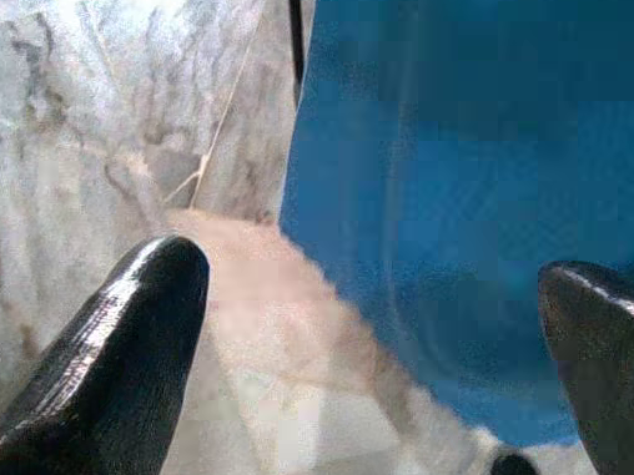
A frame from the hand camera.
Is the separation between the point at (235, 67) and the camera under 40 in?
yes

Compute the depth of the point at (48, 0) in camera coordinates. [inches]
34.6 in

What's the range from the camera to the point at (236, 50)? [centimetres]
85.4 cm

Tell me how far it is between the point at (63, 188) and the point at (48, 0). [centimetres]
37.7 cm

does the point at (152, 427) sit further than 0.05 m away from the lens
yes

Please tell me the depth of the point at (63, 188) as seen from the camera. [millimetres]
742 mm

